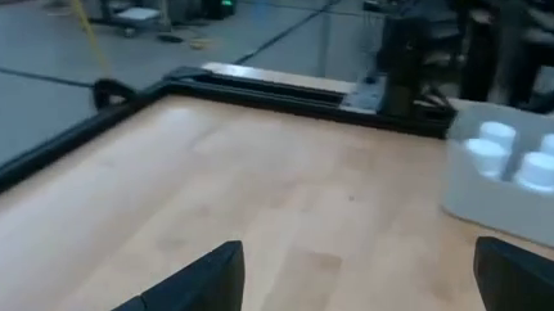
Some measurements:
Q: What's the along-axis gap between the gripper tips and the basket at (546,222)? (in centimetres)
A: 24.6 centimetres
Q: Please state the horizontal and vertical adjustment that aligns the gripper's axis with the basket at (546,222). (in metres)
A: 0.197 metres to the right, then 0.111 metres down
